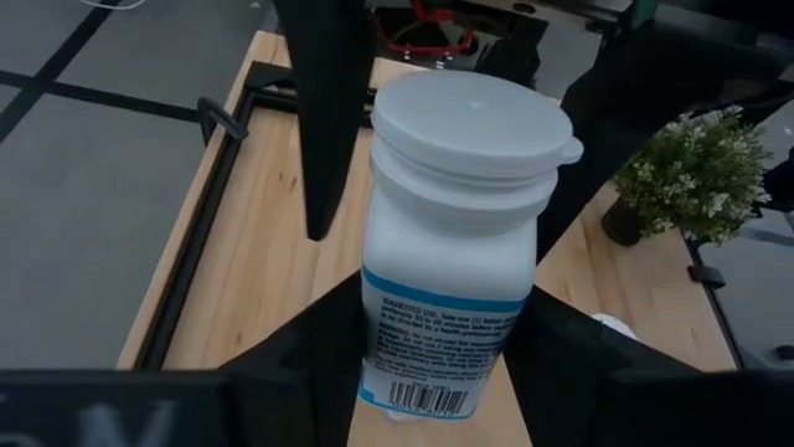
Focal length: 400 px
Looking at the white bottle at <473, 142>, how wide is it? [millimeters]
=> 34
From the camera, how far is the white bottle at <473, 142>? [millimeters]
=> 68
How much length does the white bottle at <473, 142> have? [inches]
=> 3.3
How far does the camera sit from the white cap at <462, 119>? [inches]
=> 2.9
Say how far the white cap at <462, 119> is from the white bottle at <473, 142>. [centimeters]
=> 0.8
